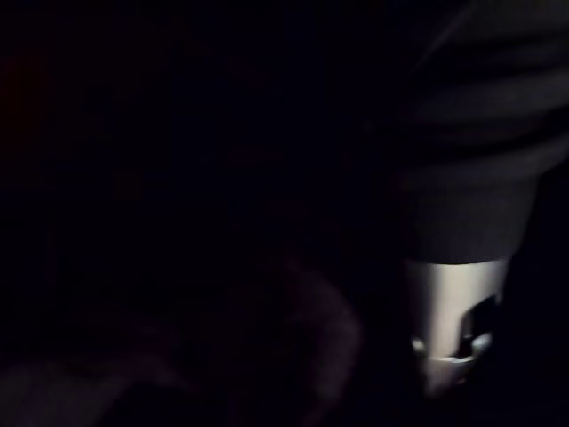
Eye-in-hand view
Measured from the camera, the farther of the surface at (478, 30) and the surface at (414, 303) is the surface at (414, 303).
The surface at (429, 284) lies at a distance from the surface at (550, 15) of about 5 cm.
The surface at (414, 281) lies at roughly 7 cm from the camera.
